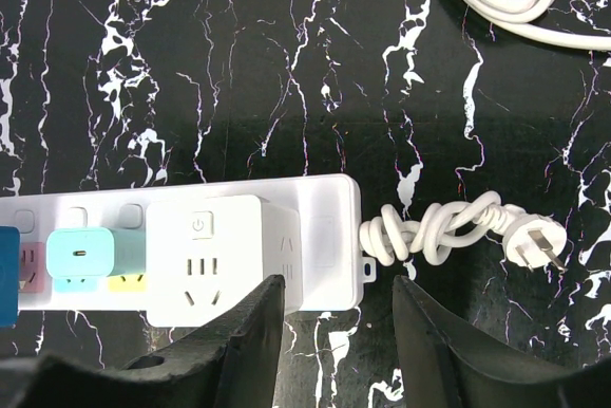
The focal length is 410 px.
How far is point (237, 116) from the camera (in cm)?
28.6
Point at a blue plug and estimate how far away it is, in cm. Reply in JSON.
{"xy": [11, 241], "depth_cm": 24.5}
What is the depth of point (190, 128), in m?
0.292
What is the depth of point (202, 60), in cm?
29.4
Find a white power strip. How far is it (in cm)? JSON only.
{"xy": [327, 201], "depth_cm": 23.9}
